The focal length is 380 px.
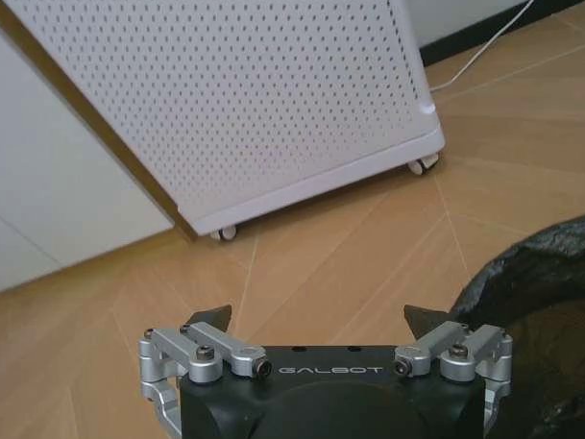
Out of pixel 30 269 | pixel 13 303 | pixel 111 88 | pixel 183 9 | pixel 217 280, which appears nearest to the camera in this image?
pixel 183 9

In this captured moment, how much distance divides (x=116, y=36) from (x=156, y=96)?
0.342 feet

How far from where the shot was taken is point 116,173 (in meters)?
0.828

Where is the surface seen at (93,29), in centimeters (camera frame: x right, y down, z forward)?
(-31.1, -29.7, 59.8)

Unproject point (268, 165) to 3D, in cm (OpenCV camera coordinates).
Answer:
(-4.6, -10.3, 73.2)

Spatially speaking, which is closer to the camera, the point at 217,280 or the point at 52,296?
the point at 217,280

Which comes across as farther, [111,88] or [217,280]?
[217,280]

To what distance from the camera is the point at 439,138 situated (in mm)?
681

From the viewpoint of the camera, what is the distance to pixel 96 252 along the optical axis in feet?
3.296

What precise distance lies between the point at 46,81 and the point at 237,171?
0.385 m

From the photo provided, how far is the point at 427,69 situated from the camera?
3.548ft

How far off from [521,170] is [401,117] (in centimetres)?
22.7

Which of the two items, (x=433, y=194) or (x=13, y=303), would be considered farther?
(x=13, y=303)

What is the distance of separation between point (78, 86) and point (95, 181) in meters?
0.243

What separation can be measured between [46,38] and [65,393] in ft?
2.189

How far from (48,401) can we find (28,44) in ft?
2.274

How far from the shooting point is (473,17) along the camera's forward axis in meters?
1.010

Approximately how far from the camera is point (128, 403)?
0.667m

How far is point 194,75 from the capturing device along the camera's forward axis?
2.068 ft

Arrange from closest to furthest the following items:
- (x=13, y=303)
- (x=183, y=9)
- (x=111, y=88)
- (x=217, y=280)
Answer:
(x=183, y=9), (x=111, y=88), (x=217, y=280), (x=13, y=303)

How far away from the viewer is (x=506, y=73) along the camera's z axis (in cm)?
88.4

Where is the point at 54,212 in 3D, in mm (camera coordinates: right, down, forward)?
(-577, -16, 920)

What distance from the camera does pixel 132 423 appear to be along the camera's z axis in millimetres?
632
